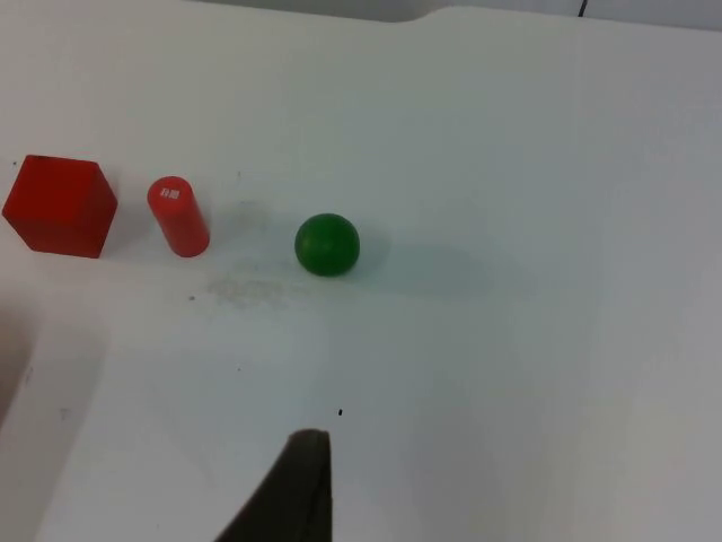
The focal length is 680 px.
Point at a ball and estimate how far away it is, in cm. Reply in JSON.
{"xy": [328, 244], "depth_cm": 45.6}
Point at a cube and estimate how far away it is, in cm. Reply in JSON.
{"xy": [61, 208], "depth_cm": 45.1}
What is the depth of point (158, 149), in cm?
53.7
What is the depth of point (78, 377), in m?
0.450
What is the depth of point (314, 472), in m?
0.098
